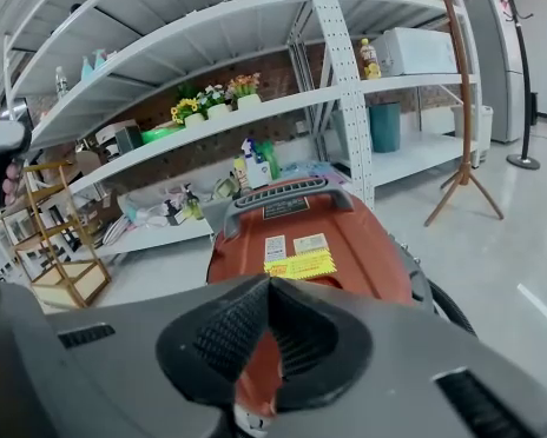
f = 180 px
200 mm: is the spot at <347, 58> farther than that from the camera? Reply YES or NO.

YES

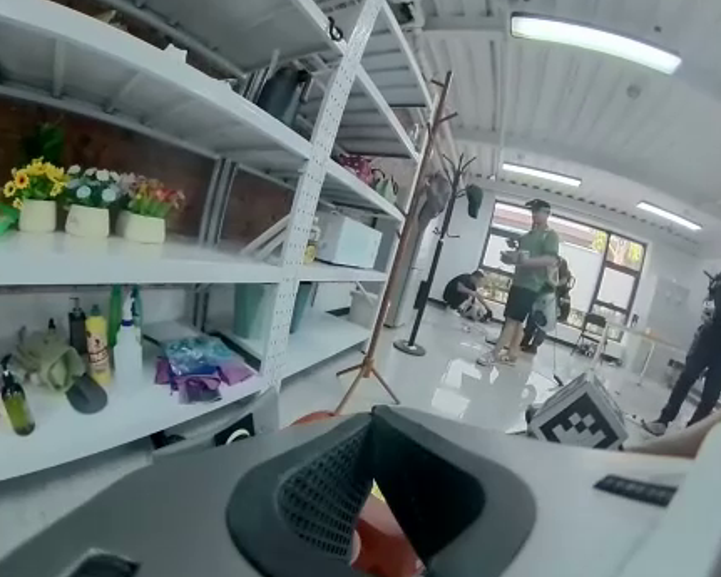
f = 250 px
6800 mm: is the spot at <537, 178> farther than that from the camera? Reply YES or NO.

NO

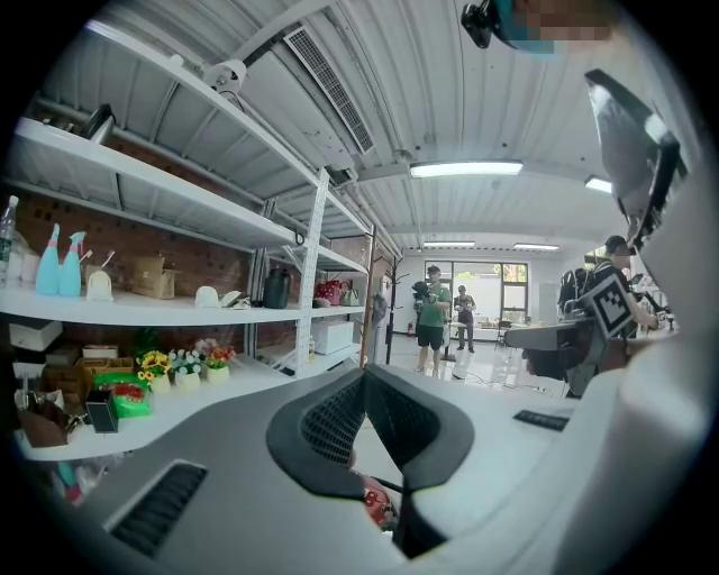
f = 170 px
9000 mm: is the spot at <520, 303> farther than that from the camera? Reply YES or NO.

NO

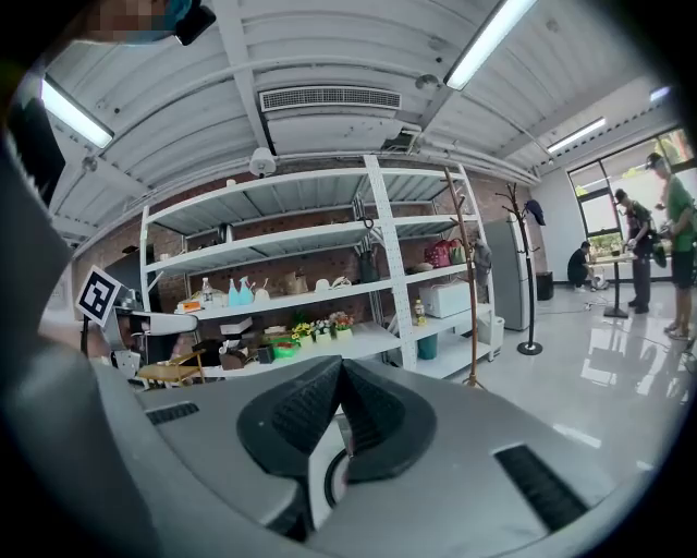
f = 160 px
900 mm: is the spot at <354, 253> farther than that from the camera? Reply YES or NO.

YES

